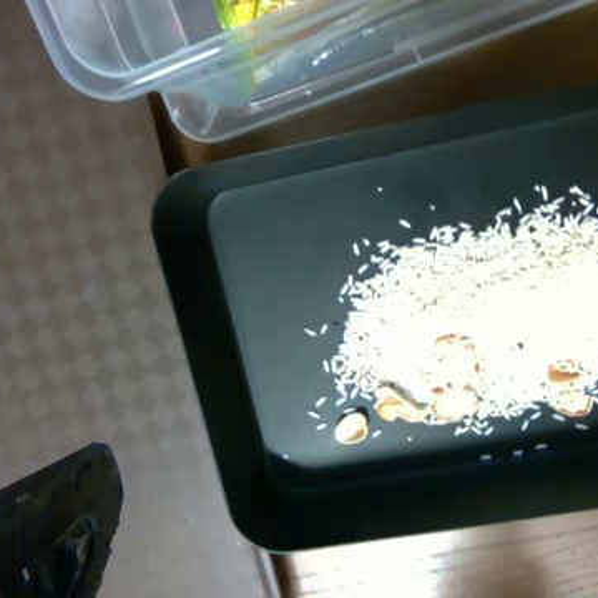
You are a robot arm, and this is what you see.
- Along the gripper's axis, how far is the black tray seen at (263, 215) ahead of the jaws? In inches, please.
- Estimated 7.5in.
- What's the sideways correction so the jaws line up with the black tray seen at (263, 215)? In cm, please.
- Roughly 5.9cm left for the black tray seen at (263, 215).
